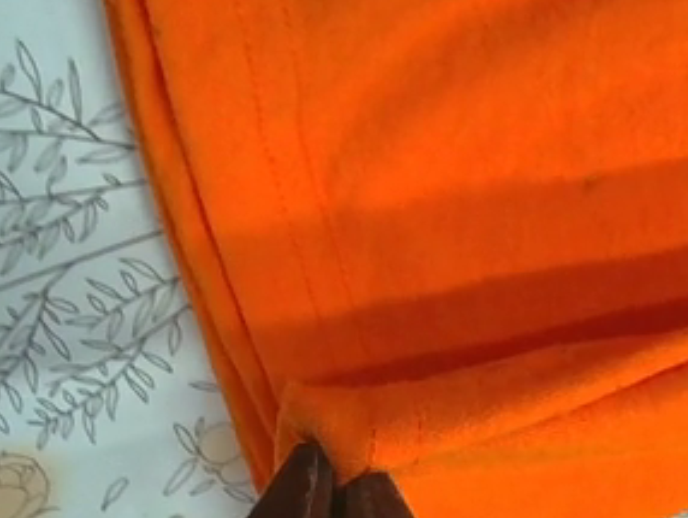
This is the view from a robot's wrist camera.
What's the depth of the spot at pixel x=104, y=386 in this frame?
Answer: 17.9 cm
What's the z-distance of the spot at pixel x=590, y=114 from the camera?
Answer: 17.7 cm
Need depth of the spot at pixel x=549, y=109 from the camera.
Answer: 17.4 cm
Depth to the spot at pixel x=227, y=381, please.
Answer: 18.1 cm
